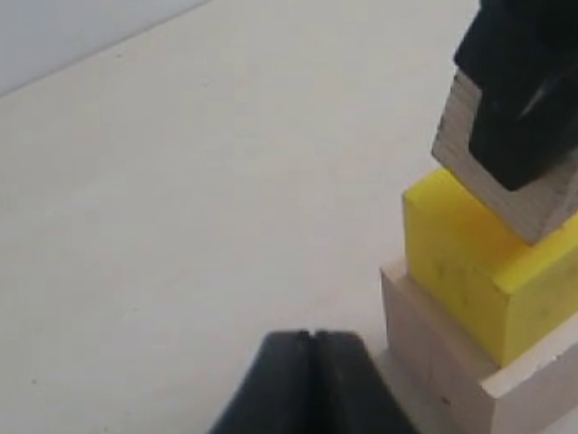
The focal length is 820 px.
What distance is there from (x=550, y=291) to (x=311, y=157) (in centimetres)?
23.1

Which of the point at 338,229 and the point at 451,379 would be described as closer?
the point at 451,379

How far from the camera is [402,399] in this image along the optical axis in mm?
416

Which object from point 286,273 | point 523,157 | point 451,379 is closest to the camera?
point 523,157

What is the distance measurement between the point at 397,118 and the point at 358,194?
0.07 metres

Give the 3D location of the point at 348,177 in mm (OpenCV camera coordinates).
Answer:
(37, -24, 504)

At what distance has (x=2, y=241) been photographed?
51.0cm

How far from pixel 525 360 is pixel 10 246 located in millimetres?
315

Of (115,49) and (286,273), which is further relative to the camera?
(115,49)

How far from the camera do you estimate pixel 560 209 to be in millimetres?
264

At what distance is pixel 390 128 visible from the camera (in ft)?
1.71

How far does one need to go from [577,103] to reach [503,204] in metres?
0.07

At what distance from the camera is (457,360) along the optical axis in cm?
34.5

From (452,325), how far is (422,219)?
0.06 m

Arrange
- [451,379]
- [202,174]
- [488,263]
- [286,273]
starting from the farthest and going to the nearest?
1. [202,174]
2. [286,273]
3. [451,379]
4. [488,263]

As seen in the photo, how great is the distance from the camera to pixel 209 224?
49.6cm

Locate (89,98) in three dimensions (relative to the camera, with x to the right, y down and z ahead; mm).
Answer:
(-138, -82, 574)

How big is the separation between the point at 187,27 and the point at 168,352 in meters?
0.26

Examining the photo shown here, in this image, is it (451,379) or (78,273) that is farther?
(78,273)

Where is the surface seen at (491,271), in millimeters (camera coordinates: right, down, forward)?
(73, 19, 296)

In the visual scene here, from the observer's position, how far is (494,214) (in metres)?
0.31

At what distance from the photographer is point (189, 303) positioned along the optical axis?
466 millimetres

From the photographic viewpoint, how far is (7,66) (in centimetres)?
57.5
